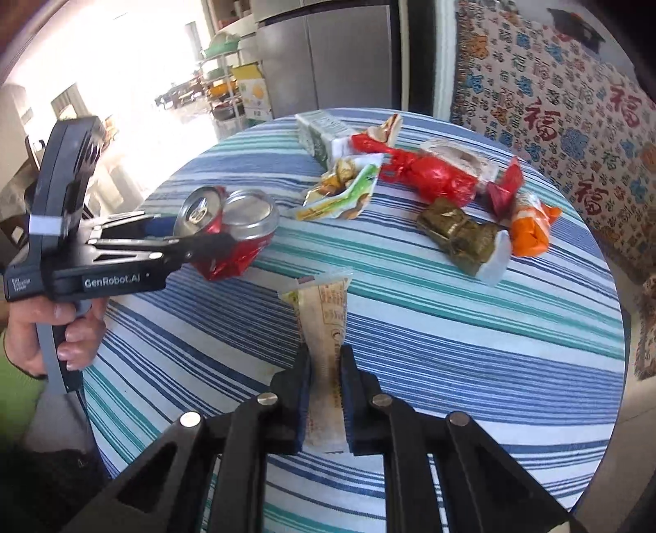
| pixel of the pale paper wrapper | (326,328) |
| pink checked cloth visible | no |
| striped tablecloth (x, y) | (451,328) |
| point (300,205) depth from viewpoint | 10.0 inches |
